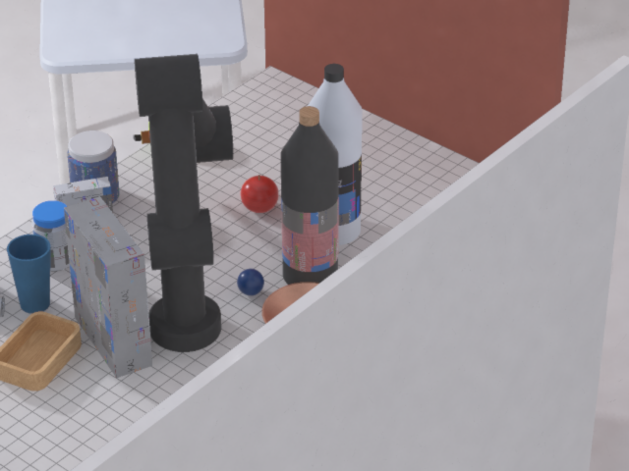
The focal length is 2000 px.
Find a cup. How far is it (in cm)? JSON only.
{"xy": [30, 271], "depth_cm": 303.6}
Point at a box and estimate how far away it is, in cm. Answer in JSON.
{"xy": [108, 286], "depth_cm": 286.9}
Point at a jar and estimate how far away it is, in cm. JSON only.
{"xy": [52, 231], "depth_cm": 312.5}
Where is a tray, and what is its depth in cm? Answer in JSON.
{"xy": [38, 350], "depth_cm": 302.4}
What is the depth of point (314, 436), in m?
2.780
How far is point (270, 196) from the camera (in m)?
3.265
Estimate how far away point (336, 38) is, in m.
3.493
